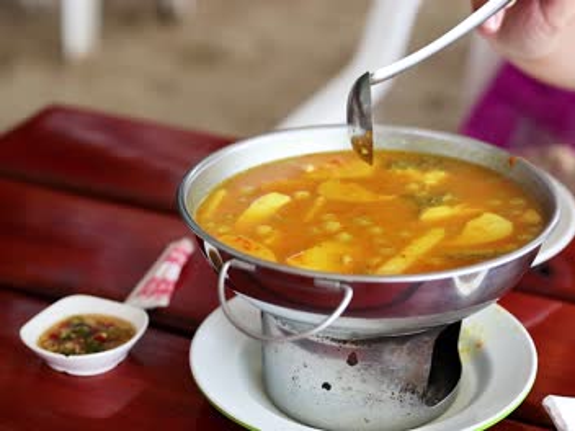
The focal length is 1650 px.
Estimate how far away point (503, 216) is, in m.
1.070
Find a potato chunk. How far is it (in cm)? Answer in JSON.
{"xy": [348, 191], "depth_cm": 109.4}
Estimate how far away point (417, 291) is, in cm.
94.6
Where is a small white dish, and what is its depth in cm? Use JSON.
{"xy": [79, 309], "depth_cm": 113.8}
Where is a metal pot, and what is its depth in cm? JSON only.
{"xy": [352, 289], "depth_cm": 93.8}
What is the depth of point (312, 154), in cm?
114.9
